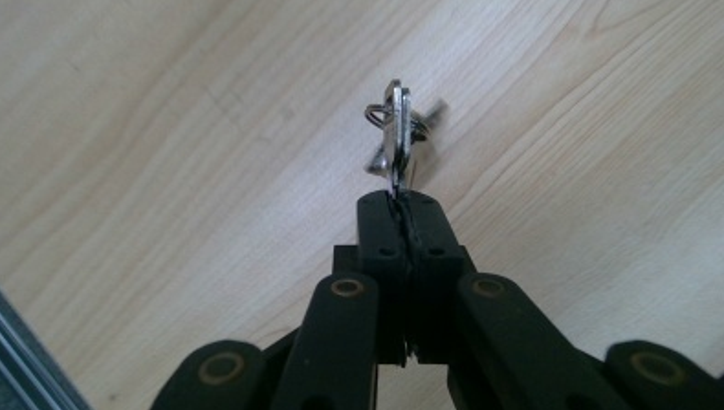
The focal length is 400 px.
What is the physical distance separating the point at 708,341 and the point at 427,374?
0.107 meters

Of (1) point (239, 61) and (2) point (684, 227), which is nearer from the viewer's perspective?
(2) point (684, 227)

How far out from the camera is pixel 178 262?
182 millimetres

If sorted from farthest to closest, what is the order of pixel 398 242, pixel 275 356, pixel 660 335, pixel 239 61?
pixel 239 61
pixel 660 335
pixel 398 242
pixel 275 356

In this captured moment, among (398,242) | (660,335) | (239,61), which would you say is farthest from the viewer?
(239,61)

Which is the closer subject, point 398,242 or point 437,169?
point 398,242

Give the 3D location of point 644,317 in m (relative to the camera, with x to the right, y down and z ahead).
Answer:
(0.111, 0.044, 0.157)

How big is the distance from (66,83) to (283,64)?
0.112 metres

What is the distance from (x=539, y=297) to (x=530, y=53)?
0.331 ft

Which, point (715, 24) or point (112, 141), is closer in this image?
point (715, 24)

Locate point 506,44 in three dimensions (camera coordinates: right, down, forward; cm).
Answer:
(6.1, -6.8, 16.8)

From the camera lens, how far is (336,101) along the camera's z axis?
176 millimetres

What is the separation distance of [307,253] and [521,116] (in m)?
0.108

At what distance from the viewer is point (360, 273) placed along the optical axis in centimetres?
8.2

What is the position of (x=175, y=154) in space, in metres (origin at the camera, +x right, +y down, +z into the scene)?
(-0.088, -0.024, 0.184)

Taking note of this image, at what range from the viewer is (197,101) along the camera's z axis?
184mm

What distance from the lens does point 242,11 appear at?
183mm

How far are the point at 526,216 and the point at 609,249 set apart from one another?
3.4cm

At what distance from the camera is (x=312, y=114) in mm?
177

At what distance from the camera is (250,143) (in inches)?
7.08

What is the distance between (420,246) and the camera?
84 millimetres

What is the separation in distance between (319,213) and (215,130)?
6.3cm

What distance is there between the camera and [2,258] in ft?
0.636
